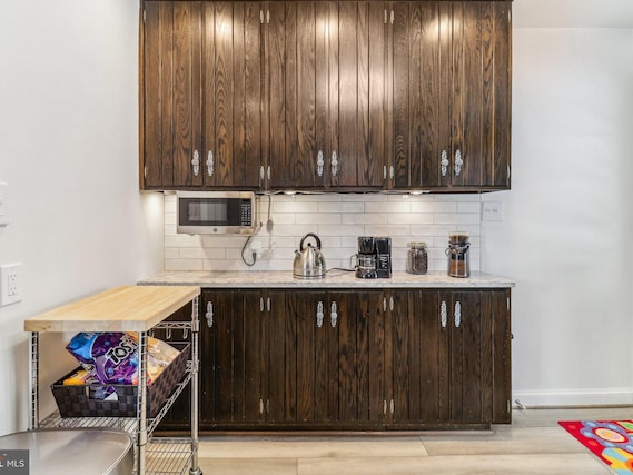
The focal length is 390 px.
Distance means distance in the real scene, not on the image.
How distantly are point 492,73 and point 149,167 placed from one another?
2.17 metres

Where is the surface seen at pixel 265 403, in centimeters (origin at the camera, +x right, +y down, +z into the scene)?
(-30, 98, 231)

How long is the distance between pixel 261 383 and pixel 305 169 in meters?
1.31

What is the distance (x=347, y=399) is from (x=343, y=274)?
779mm

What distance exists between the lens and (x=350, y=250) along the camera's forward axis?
2805mm

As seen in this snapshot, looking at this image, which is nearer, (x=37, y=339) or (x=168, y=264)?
(x=37, y=339)

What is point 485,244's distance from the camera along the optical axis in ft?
9.29

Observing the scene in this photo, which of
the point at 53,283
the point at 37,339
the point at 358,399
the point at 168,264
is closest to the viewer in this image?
the point at 37,339

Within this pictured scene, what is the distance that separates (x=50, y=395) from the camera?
4.97 feet

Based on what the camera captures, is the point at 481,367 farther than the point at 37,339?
Yes

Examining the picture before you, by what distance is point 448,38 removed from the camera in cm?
242

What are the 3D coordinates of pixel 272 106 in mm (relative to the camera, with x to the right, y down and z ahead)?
(-274, -804, 2403)

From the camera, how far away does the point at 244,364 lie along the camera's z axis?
7.57ft

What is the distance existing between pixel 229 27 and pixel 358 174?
119cm

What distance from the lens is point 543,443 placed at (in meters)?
2.30

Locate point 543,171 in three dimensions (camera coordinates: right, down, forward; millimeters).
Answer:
(1604, -464, 2819)

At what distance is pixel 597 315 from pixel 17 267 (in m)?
3.42

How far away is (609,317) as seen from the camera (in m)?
2.85

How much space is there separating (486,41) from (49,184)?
2473mm

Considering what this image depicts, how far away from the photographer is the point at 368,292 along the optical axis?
91.3 inches

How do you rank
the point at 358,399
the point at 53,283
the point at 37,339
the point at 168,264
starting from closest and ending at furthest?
the point at 37,339, the point at 53,283, the point at 358,399, the point at 168,264

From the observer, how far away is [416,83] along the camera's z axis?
2418 mm

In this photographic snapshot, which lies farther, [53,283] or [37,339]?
[53,283]
